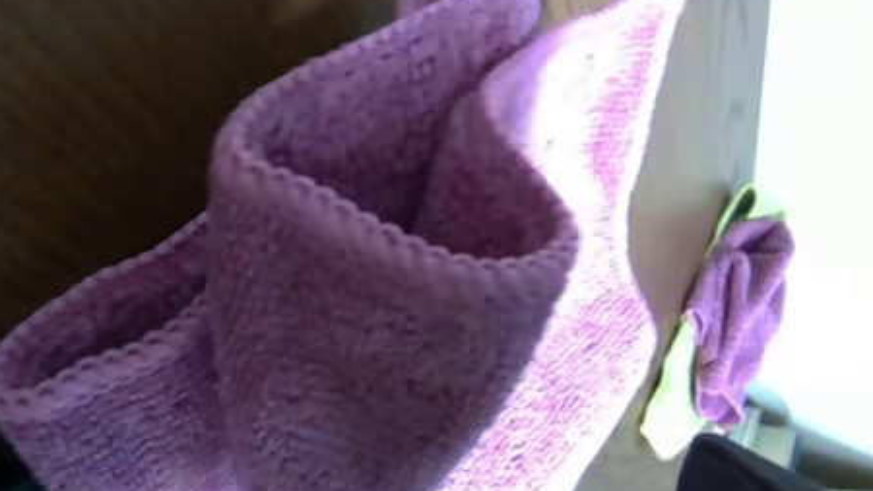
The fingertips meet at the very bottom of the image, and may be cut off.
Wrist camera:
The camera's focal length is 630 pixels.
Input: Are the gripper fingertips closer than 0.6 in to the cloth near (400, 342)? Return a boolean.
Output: false
